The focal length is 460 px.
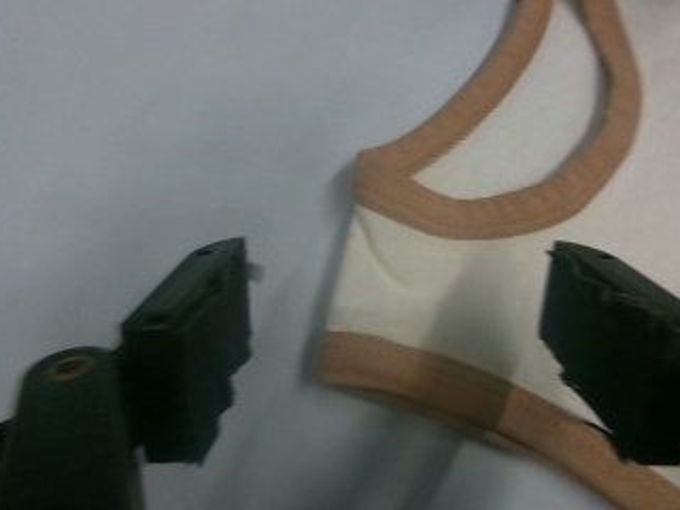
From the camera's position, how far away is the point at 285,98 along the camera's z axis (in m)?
0.136

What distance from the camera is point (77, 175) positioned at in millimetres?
124

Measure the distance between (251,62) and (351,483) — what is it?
11.9 centimetres

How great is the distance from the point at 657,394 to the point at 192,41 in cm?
14.6

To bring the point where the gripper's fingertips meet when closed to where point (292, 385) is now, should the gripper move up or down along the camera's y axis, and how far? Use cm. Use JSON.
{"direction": "down", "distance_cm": 2.3}

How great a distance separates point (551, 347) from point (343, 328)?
1.87 inches

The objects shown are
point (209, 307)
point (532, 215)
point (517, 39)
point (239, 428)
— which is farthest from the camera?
point (517, 39)

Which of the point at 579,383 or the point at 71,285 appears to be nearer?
the point at 579,383

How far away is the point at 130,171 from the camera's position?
4.93 inches

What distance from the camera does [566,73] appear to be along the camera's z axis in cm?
14.6

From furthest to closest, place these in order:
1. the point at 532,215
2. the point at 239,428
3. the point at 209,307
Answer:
the point at 532,215 > the point at 239,428 > the point at 209,307

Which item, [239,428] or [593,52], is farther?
[593,52]

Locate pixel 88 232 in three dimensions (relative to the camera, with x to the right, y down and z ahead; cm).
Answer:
(-6.4, -0.6, 11.9)

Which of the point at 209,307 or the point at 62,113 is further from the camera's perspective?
the point at 62,113

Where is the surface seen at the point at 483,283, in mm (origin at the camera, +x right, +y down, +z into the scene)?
(38, 8, 120)

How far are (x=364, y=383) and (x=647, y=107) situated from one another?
12.6 cm

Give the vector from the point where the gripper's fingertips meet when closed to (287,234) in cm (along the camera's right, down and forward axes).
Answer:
(-2.7, -1.3, 0.8)

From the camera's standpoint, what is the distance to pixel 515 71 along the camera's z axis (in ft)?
0.474

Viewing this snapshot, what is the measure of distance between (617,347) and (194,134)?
0.114 m

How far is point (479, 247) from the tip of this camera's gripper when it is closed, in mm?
28

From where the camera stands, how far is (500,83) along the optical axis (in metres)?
0.142

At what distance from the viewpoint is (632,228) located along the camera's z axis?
5.04 inches

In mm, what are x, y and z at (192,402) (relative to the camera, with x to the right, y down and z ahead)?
(-21, 21, 67)

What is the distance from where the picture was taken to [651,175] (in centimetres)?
13.5

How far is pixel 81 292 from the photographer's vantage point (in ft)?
0.373

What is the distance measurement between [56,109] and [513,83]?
0.135 metres

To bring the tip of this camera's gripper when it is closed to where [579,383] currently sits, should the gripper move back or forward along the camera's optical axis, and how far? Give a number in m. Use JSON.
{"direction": "back", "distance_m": 0.032}
